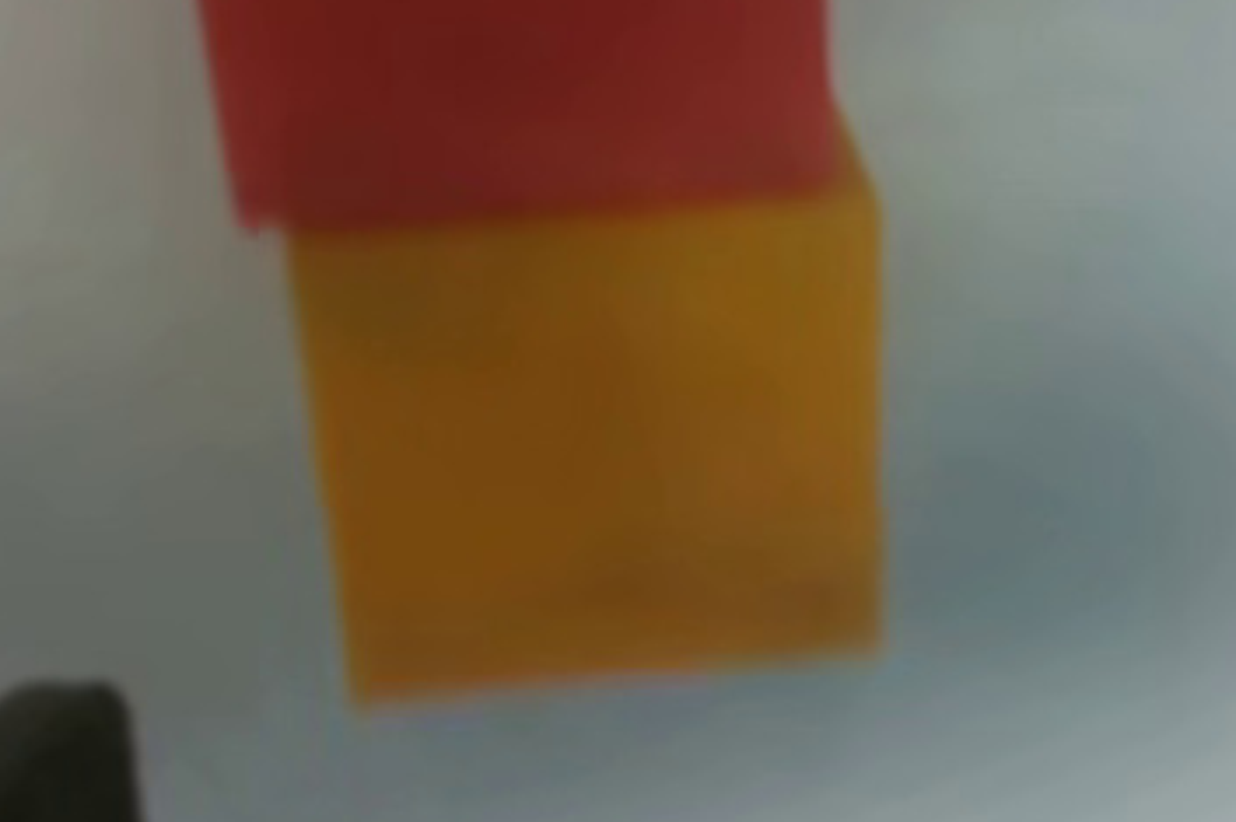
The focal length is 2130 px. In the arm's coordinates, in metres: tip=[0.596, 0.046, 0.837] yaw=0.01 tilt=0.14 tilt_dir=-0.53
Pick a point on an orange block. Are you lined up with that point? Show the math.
Orange block: at (603, 421)
Going straight down, the gripper lands at: (683, 456)
Gap right in the image ≈ -0.006 m
Gap up in the image ≈ 0.003 m
Image right, in the arm's axes = (cos(yaw), sin(yaw)) = (cos(0.01), sin(0.01)) = (1.000, 0.010)
Image up, in the arm's axes = (-sin(yaw), cos(yaw)) = (-0.010, 1.000)
Move = gap right * image right + gap up * image up = -0.006 * (1.000, 0.010) + 0.003 * (-0.010, 1.000) = (-0.006, 0.003) m
Target = tip + move = (0.596, 0.046) + (-0.006, 0.003) = (0.590, 0.049) m
Length of the move = sqrt((-0.006)^2 + 0.003^2) = 0.007 m
Lined up (within 0.02 m)? 0.007 < 0.02, so yes
